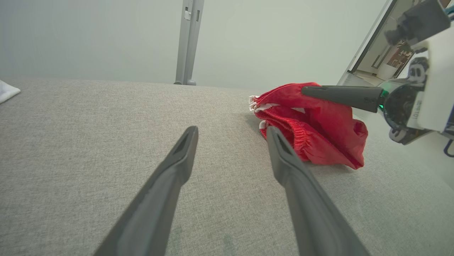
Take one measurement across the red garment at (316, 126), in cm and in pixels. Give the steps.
Physical size ≈ 16.4 cm
Opposite edges: (263, 94), (362, 154)
Size in the image = √((362 − 263)² + (154 − 94)²) = 116 px
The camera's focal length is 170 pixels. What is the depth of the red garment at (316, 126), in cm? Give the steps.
Depth = focal length × physical size / size in the image = 170 × 16.4 / 116 = 24.0 cm
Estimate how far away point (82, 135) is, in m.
0.202
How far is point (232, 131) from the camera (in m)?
0.285
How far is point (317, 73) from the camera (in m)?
1.009
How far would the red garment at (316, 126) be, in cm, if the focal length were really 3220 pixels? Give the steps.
Depth = focal length × physical size / size in the image = 3220 × 16.4 / 116 = 455.2 cm
